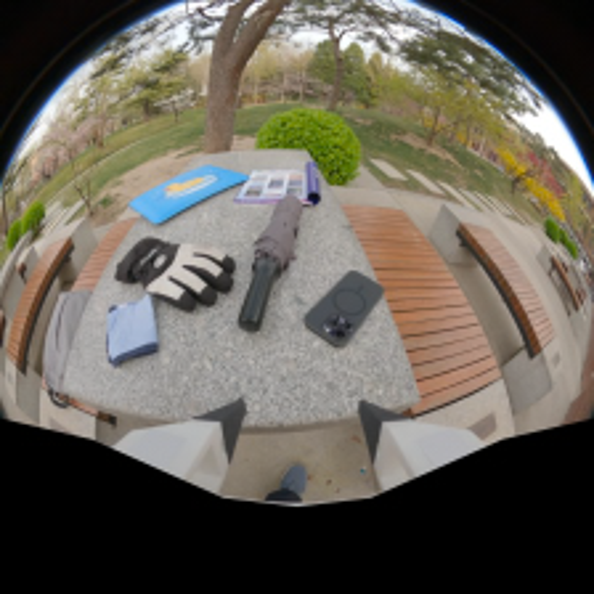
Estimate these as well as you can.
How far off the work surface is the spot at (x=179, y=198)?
24mm
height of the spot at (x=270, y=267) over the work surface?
41mm
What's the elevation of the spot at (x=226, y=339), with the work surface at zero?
0mm
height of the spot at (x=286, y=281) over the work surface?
0mm
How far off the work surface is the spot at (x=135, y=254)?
42mm
